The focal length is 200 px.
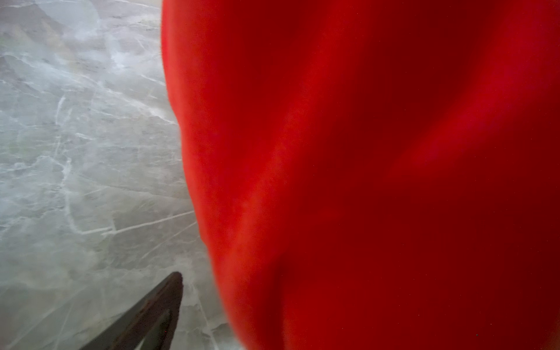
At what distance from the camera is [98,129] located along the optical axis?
16.8 centimetres

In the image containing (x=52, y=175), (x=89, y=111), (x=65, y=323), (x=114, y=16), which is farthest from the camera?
(x=114, y=16)

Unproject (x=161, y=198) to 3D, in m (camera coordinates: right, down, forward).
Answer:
(-0.093, 0.019, 0.154)

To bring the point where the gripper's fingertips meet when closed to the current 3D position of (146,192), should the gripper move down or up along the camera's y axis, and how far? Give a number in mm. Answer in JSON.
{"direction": "up", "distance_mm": 37}

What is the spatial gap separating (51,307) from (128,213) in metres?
0.064

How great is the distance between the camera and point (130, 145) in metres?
0.166

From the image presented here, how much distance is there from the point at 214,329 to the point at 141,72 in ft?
0.719

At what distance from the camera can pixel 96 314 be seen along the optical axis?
126 millimetres

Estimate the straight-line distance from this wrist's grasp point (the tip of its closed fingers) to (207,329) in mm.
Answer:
74

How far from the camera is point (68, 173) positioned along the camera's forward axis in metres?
0.153

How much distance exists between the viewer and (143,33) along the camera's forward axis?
0.687ft

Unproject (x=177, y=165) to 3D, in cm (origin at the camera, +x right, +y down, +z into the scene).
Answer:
(-8.5, -0.6, 16.5)

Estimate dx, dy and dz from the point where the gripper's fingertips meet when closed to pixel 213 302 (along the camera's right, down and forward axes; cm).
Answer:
(-4.4, 3.2, 4.1)

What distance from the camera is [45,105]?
0.557 ft

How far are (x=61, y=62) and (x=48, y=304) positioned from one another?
196 mm

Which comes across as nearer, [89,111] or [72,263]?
[72,263]

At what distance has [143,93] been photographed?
185 millimetres

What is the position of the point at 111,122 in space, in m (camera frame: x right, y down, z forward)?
(-0.147, -0.042, 0.172)

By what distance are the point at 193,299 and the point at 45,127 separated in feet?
0.596

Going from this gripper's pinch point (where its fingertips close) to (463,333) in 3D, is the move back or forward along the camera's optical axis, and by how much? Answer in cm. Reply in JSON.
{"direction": "back", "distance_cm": 1.8}

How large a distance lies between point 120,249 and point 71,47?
197mm

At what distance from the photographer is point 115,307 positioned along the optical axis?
128 mm

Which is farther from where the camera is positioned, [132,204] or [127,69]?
[127,69]

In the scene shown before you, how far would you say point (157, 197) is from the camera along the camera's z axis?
15.4 cm

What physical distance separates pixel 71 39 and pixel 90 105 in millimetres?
82

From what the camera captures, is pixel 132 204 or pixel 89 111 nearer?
pixel 132 204

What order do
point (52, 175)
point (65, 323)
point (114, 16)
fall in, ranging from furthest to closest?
point (114, 16) > point (52, 175) > point (65, 323)
